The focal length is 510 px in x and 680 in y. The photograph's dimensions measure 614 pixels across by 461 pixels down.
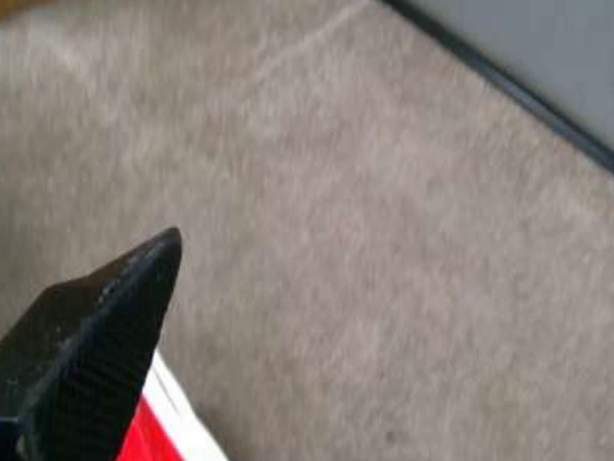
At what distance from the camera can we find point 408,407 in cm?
29.2

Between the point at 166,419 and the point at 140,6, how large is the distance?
34.5cm

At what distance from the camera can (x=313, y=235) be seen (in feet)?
1.16

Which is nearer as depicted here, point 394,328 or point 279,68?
point 394,328

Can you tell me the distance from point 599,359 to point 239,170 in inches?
10.44

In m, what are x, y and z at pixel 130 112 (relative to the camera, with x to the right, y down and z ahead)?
(-0.133, -0.067, 0.399)

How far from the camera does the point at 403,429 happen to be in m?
0.29

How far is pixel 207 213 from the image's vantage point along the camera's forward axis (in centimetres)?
35.6

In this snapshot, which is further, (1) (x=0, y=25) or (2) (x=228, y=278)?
(1) (x=0, y=25)

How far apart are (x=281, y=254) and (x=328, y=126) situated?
0.11m

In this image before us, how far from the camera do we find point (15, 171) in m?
0.37

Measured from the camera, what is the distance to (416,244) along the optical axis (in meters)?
0.35

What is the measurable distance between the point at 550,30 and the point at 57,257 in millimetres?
387

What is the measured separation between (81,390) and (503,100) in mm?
432

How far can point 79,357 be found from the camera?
0.269 ft

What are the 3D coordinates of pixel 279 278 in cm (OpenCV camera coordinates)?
(-1.6, 2.3, 33.3)

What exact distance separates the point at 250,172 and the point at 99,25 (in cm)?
18.4

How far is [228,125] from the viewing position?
40.2cm

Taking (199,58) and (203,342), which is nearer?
(203,342)

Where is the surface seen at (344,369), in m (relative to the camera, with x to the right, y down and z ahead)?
(0.023, 0.062, 0.302)

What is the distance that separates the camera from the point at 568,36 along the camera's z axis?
39.0 cm
